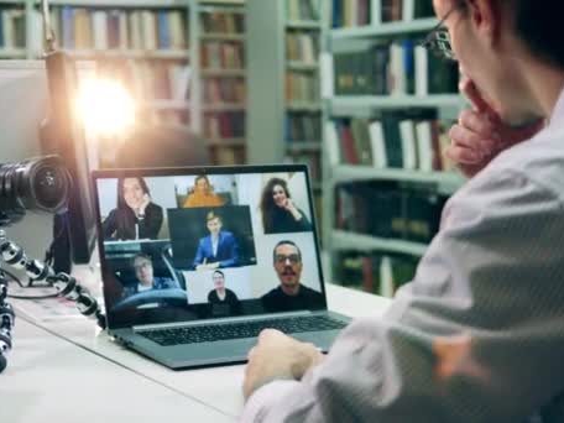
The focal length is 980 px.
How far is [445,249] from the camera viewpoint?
76 cm

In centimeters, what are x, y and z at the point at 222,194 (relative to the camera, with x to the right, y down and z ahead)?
(-9, -3, 155)

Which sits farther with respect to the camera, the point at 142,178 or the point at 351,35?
the point at 351,35

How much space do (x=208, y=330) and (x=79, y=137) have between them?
484 millimetres

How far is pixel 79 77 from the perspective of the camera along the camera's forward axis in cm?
211

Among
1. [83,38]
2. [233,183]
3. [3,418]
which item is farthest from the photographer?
[83,38]

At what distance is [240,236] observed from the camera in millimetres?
1534

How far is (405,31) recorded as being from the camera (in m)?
4.46

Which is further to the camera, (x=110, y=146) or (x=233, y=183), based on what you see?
(x=110, y=146)

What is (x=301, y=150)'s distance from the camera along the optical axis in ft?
20.8

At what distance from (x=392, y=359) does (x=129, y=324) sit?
75cm

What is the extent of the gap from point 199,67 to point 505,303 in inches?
219

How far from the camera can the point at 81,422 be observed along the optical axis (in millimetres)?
1055

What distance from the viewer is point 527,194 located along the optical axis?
2.37ft

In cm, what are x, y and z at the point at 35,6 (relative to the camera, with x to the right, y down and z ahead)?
(-138, -114, 544)

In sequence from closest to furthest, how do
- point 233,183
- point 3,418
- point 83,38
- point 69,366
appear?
point 3,418, point 69,366, point 233,183, point 83,38

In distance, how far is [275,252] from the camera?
155 centimetres

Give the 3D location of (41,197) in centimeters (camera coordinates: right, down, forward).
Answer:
(-35, -2, 144)

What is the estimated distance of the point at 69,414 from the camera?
1084 mm

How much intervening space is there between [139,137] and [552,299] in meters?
3.24

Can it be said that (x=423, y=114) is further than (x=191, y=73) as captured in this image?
No

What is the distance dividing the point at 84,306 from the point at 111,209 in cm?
17

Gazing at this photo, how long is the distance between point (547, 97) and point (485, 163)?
61 centimetres
